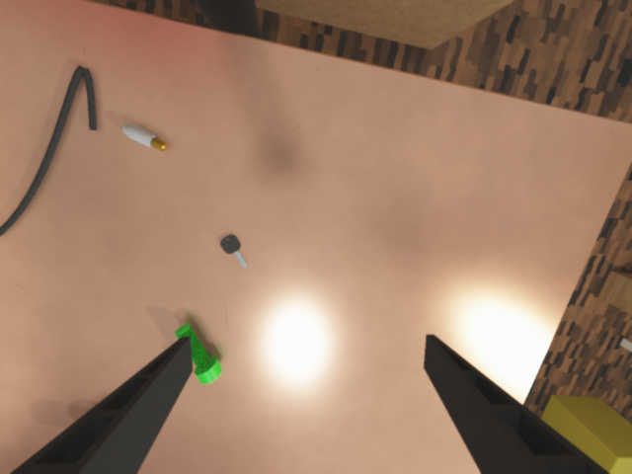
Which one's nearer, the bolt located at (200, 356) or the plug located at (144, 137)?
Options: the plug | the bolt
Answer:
the plug
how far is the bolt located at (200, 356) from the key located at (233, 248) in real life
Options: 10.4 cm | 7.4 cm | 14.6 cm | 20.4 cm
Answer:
14.6 cm
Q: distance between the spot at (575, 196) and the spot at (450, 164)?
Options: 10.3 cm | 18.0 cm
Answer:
18.0 cm
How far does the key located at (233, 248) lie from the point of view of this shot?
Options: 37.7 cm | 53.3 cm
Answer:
37.7 cm
